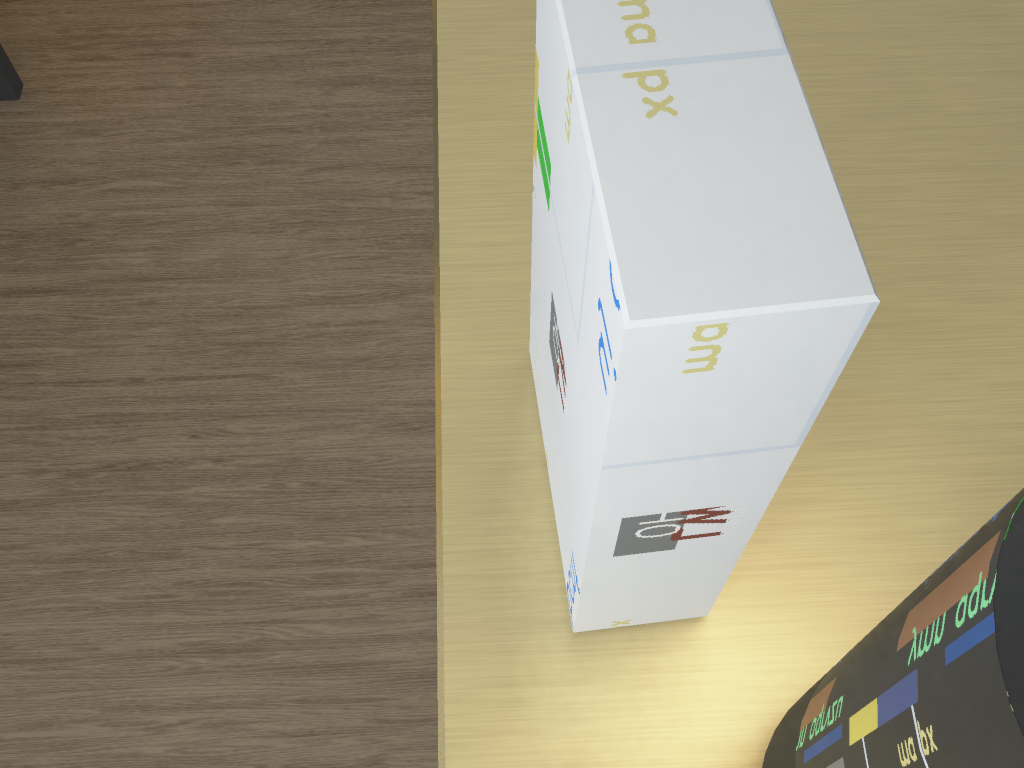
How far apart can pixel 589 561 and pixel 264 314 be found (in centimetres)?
116.0

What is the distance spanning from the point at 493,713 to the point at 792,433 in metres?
0.131

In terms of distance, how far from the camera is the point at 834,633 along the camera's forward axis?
28.5 cm

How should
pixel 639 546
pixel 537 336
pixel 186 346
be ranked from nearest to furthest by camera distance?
pixel 639 546 < pixel 537 336 < pixel 186 346

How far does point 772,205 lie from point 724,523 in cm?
8.8

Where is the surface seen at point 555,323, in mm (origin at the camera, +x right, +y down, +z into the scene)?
(10, -14, 241)

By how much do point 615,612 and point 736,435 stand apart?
102mm

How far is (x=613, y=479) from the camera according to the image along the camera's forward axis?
19.5 centimetres

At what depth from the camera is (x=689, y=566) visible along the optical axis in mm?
246

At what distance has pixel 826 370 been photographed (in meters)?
0.167

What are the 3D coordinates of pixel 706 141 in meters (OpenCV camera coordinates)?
(0.031, -0.039, 0.164)

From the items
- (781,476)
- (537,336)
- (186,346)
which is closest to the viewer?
(781,476)

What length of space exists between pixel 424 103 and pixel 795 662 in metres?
1.345

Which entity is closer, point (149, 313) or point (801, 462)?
point (801, 462)

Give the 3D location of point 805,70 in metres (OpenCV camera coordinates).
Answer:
(0.111, -0.119, 0.390)

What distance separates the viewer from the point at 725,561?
246mm

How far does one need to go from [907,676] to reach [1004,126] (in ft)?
0.917

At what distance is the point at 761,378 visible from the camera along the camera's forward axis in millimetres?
166

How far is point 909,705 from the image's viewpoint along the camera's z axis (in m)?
0.162

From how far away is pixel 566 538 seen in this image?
0.273m

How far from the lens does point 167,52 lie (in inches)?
61.83

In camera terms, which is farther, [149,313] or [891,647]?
[149,313]
